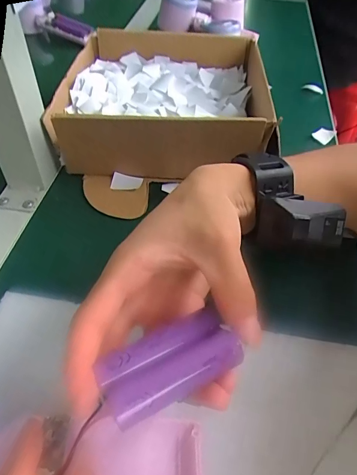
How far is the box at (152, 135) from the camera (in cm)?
42.7
